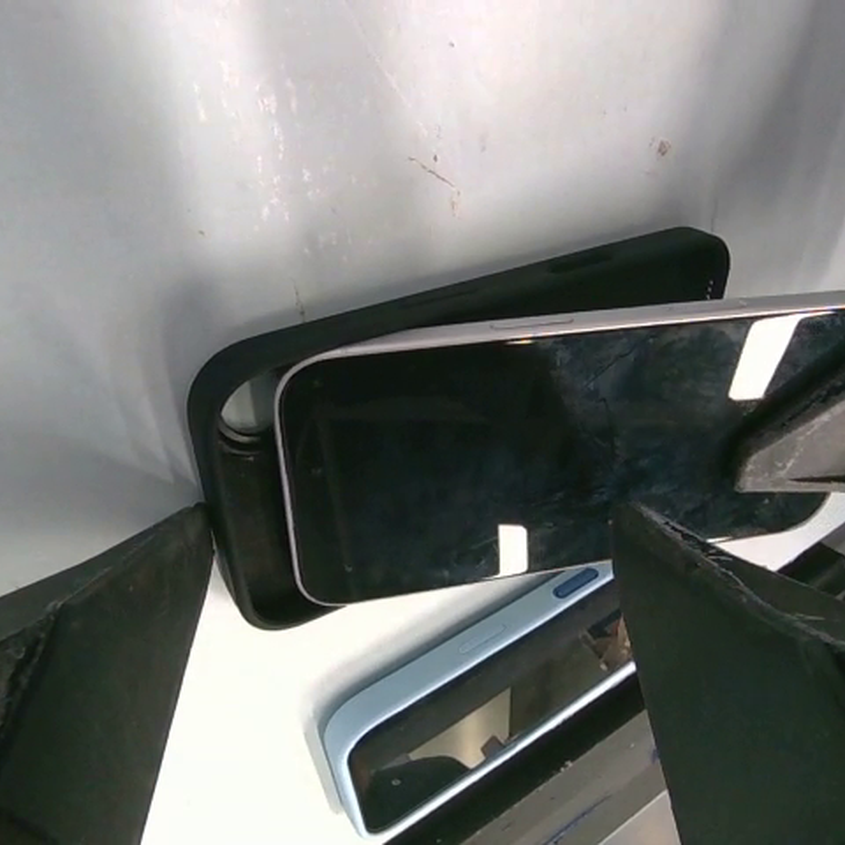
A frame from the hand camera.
> Relative to where the hand is now, is the black phone case at column 676, row 264 left or right?
right
> How far to go forward till I'm level with the black phone case at column 676, row 264?
~6.8 cm
